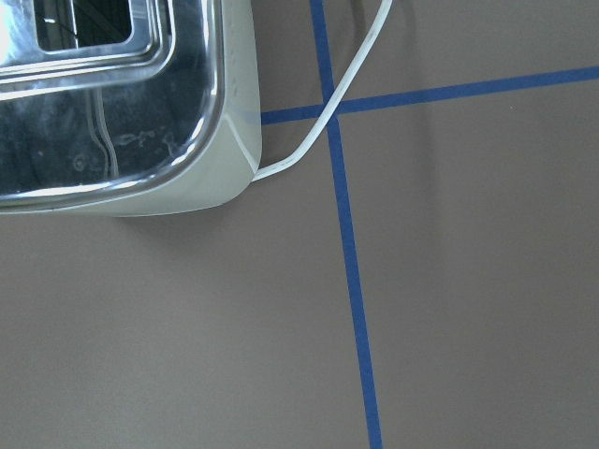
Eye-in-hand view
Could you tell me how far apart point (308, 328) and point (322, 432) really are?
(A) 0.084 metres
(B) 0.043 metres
(A)
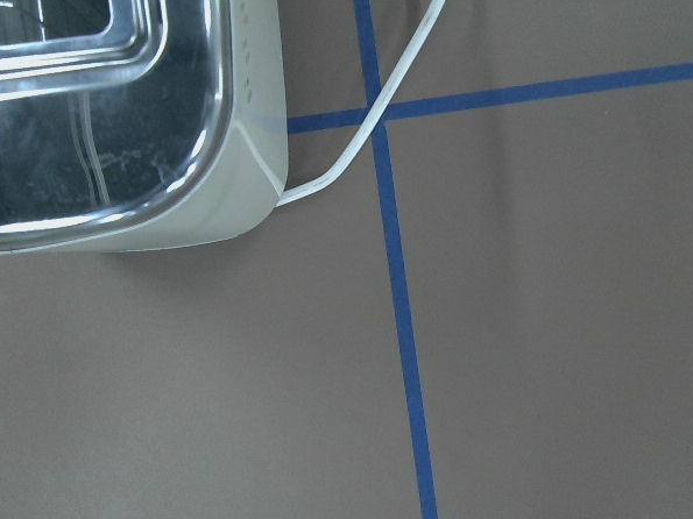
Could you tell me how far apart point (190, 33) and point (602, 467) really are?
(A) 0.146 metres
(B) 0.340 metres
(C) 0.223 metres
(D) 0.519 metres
(B)
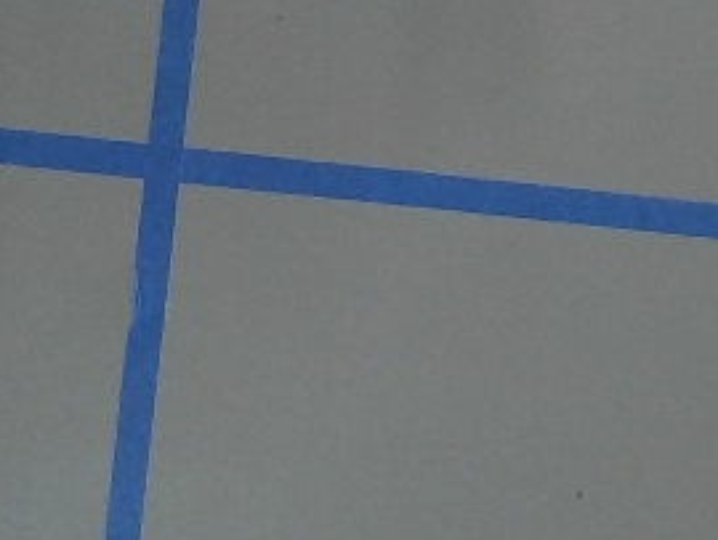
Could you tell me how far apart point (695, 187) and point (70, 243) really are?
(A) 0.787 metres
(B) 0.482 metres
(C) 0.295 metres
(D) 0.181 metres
(D)
